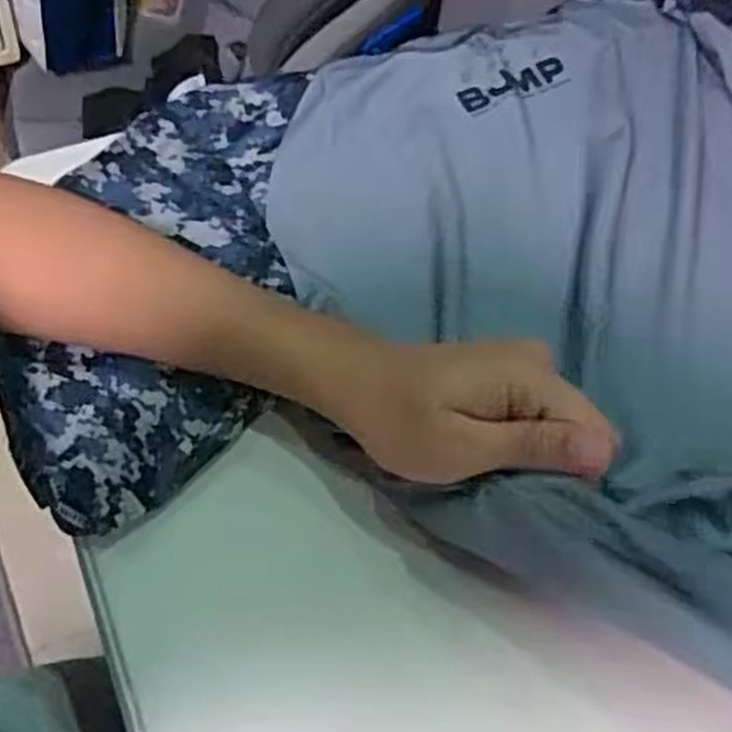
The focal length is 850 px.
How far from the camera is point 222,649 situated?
1.327ft

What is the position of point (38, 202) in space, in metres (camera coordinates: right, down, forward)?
(-0.172, -0.086, 0.423)

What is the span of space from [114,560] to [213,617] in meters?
0.06

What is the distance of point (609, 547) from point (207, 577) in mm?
186

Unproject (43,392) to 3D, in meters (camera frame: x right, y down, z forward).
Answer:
(-0.174, 0.014, 0.439)

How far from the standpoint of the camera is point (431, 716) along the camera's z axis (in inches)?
15.95

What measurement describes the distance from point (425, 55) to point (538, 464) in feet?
1.19

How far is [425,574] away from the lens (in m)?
0.43

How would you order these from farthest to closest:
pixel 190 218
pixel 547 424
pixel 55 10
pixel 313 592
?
pixel 55 10
pixel 190 218
pixel 313 592
pixel 547 424

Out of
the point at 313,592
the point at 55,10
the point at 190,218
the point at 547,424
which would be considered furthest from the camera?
the point at 55,10

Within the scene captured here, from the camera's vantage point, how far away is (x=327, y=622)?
0.42 m

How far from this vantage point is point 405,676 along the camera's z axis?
16.22 inches

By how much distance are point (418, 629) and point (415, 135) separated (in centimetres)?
31.7

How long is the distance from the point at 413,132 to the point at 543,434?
28.8cm

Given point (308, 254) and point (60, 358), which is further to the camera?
point (308, 254)

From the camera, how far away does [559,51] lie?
2.053 ft

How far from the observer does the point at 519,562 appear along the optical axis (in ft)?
1.22

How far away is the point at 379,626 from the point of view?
1.380 feet

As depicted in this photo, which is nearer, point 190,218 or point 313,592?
point 313,592

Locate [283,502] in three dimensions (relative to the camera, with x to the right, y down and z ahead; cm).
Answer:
(-4.4, 6.9, 43.6)

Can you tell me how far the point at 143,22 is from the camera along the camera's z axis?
1275 millimetres

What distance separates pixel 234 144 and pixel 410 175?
0.385 ft
